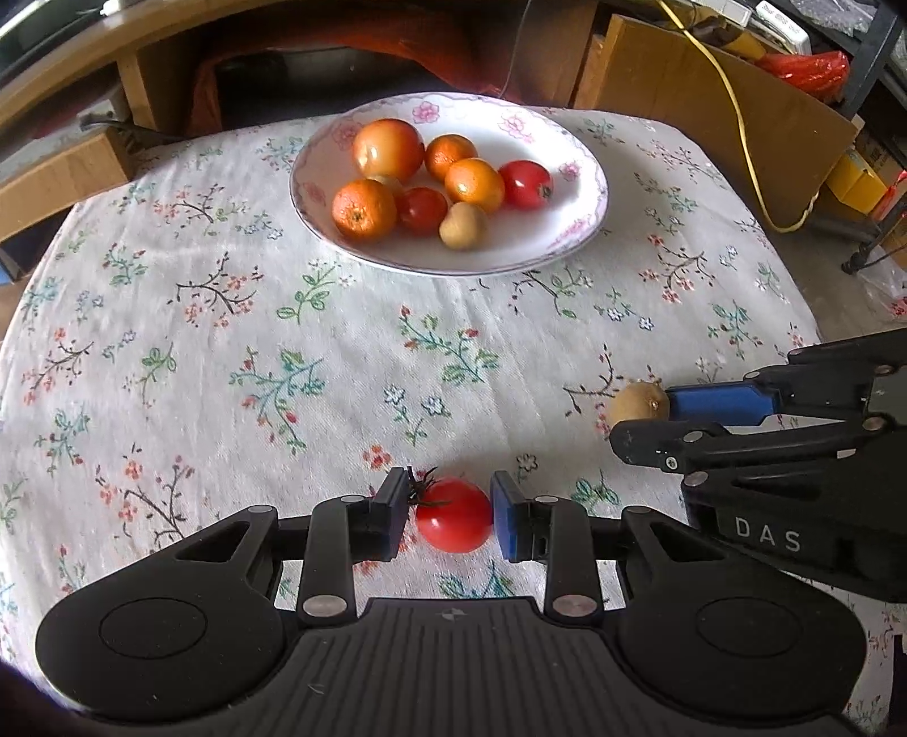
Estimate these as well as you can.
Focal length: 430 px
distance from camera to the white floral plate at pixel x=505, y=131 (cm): 26
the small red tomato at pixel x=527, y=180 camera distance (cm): 22
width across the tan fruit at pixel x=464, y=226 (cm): 2
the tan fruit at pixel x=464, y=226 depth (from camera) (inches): 8
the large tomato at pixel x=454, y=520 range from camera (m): 0.14
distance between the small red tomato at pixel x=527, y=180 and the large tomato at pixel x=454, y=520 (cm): 18
